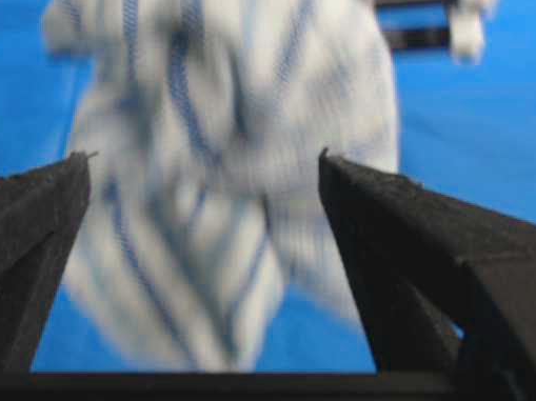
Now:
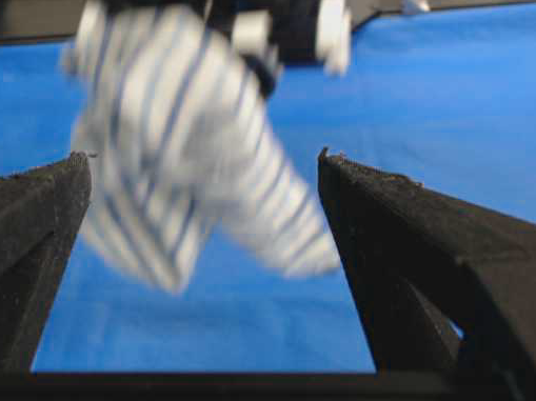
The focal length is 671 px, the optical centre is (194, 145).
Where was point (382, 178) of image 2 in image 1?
on the gripper
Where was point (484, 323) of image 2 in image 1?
on the gripper
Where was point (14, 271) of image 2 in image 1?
on the gripper
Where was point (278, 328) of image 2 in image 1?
[283, 338]
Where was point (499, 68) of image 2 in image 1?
[528, 25]
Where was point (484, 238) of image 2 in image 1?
on the gripper
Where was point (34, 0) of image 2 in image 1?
out of view
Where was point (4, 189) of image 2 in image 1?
on the gripper
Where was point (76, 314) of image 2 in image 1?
[56, 319]
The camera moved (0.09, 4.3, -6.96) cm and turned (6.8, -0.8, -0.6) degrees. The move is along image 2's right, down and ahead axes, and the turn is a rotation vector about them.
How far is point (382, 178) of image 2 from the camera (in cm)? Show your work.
Same point in image 1: it moves with the camera, so can't triangulate
Depth ≈ 13.8 cm
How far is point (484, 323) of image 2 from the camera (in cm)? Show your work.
Same point in image 1: it moves with the camera, so can't triangulate
Depth ≈ 8.9 cm
